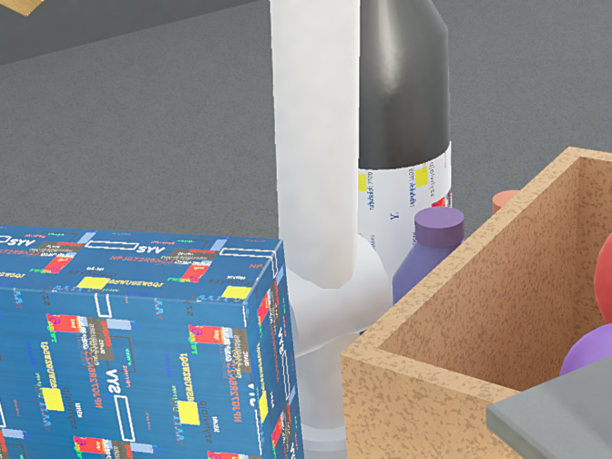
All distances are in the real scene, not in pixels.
distance from point [585, 315] to point [338, 420] is roughly 17.7 cm
The depth of point [295, 382] is 52.2 cm.
Taking depth into account, point [130, 458] and point [81, 431] are 2.7 cm apart.
The depth of point [338, 420] is 62.5 cm.
Going straight from point [406, 280] to point [405, 298] covers 14.3 cm.
The estimated depth of point [405, 298] from the camera is 49.4 cm.
